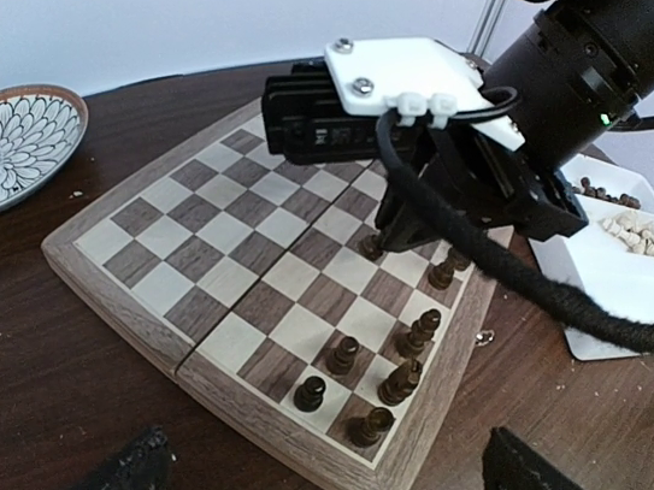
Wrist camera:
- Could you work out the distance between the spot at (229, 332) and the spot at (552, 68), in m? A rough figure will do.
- Close to 0.21 m.
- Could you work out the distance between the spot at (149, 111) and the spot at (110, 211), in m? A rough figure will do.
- Close to 0.18 m.
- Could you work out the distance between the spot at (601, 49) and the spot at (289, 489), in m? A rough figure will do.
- Close to 0.26 m.
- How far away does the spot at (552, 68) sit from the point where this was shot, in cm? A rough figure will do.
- I'd estimate 13 cm.
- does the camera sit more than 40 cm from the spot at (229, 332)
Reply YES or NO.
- NO
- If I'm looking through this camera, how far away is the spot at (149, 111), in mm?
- I'd say 402 mm.
